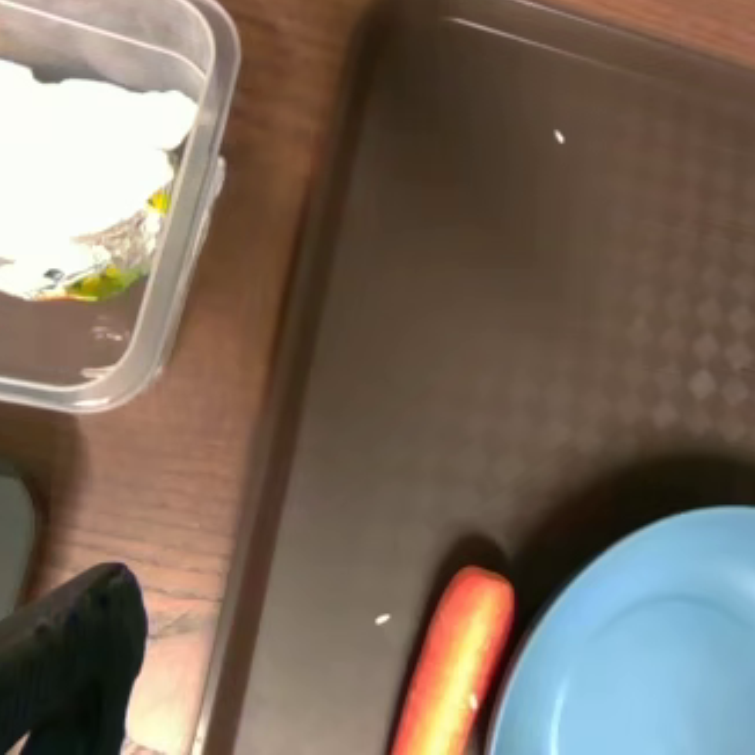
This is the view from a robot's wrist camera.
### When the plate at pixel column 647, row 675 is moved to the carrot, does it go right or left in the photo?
left

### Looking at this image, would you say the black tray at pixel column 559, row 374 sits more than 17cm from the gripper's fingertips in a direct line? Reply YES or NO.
YES

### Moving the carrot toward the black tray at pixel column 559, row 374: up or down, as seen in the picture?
up

